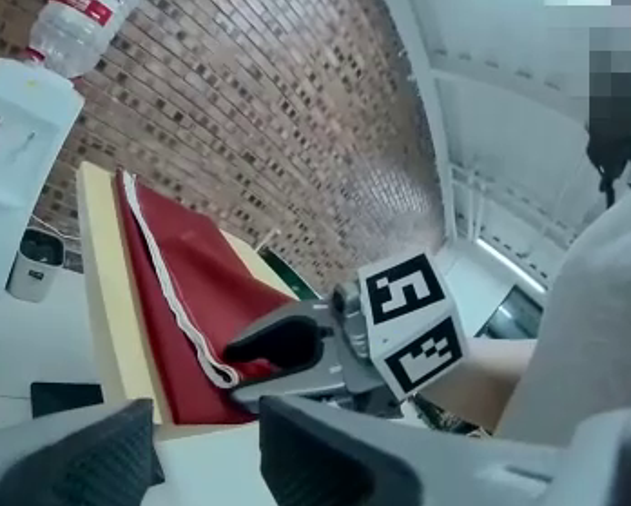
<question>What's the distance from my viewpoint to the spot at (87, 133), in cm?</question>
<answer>85.0</answer>
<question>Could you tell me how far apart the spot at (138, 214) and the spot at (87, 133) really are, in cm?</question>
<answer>93.8</answer>
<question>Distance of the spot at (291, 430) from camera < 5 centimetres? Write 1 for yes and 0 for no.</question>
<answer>0</answer>
